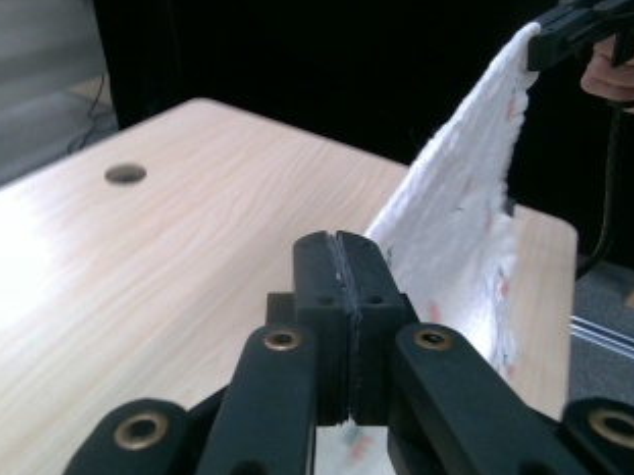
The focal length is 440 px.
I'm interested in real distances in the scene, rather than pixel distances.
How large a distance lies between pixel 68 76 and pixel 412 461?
6.469 feet

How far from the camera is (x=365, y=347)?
0.263ft

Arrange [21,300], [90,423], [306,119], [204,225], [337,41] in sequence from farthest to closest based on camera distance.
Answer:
1. [306,119]
2. [337,41]
3. [204,225]
4. [21,300]
5. [90,423]

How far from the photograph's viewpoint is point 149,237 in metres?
0.450

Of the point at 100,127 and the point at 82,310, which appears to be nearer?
the point at 82,310

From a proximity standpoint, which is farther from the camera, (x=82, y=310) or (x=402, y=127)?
(x=402, y=127)

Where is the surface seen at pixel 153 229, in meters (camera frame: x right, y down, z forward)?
(-0.173, -0.009, 0.461)

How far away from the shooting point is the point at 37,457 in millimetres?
272

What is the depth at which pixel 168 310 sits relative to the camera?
379mm

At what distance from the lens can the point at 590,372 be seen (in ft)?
4.163

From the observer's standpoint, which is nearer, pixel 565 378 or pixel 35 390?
pixel 35 390

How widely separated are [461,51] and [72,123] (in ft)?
5.382

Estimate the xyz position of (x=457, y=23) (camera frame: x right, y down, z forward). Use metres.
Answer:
(0.321, -0.491, 1.035)

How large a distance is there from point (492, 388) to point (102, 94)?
7.589 ft

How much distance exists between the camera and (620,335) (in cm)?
138.7

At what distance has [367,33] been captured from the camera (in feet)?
3.658

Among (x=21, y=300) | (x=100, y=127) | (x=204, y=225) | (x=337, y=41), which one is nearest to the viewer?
(x=21, y=300)

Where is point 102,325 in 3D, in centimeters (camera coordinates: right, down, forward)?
(-17.9, 7.3, 35.7)

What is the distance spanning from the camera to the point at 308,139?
0.668m

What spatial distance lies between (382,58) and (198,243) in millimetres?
873

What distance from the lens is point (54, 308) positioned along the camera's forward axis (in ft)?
1.192

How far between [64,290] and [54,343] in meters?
0.058

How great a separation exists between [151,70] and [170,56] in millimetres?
96
